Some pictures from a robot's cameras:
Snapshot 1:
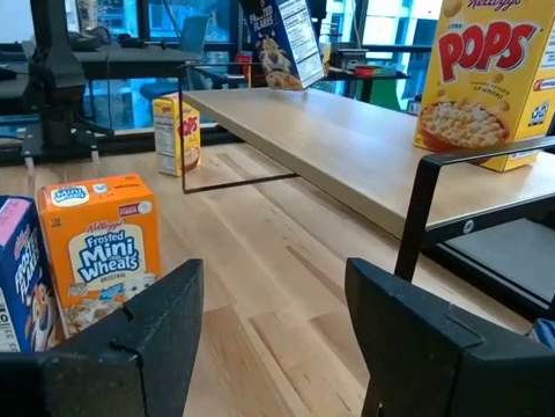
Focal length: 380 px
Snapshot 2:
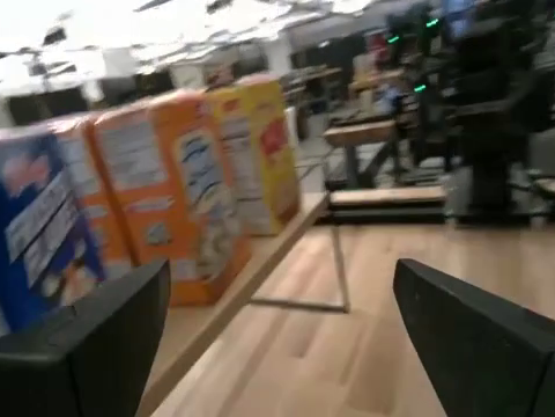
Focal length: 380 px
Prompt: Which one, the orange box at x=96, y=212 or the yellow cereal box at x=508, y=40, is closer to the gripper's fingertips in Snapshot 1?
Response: orange box

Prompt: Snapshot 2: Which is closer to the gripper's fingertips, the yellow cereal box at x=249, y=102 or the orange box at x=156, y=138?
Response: orange box

